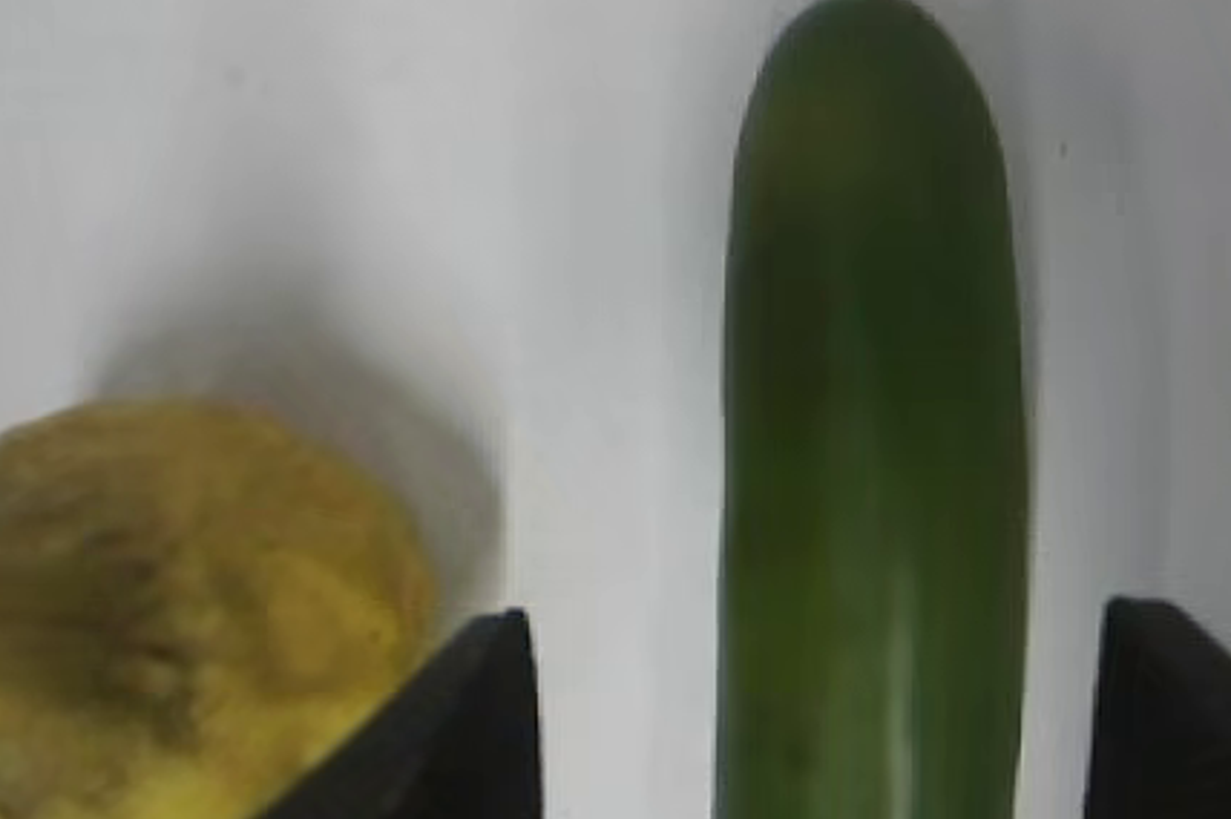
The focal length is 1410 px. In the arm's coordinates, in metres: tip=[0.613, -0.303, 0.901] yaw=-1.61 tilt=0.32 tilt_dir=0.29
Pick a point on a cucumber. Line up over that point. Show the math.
Cucumber: at (872, 492)
Where the gripper would land: (854, 550)
Offset right in the picture ≈ 0.003 m
Offset up in the picture ≈ 0.008 m
Picture right, in the arm's axes = (cos(yaw), sin(yaw)) = (cos(-1.61), sin(-1.61)) = (-0.039, -0.999)
Picture up, in the arm's axes = (-sin(yaw), cos(yaw)) = (0.999, -0.039)
Move = offset right × picture right + offset up × picture up = 0.003 × (-0.039, -0.999) + 0.008 × (0.999, -0.039) = (0.008, -0.003) m
Target = tip + move = (0.613, -0.303) + (0.008, -0.003) = (0.621, -0.306) m
Length of the move = √(0.008² + (-0.003)²) = 0.009 m
Already lined up (within 0.02 m)? 0.009 < 0.02, so yes
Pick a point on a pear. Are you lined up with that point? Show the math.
Pear: at (176, 625)
Where the gripper would land: (854, 550)
Offset right in the picture ≈ -0.082 m
Offset up in the picture ≈ -0.006 m
Picture right, in the arm's axes = (cos(yaw), sin(yaw)) = (cos(-1.61), sin(-1.61)) = (-0.039, -0.999)
Picture up, in the arm's axes = (-sin(yaw), cos(yaw)) = (0.999, -0.039)
Move = offset right × picture right + offset up × picture up = -0.082 × (-0.039, -0.999) + (-0.006) × (0.999, -0.039) = (-0.003, 0.082) m
Target = tip + move = (0.613, -0.303) + (-0.003, 0.082) = (0.610, -0.221) m
Length of the move = √((-0.003)² + 0.082²) = 0.082 m
Lined up (within 0.02 m)? 0.082 ≥ 0.02, so no
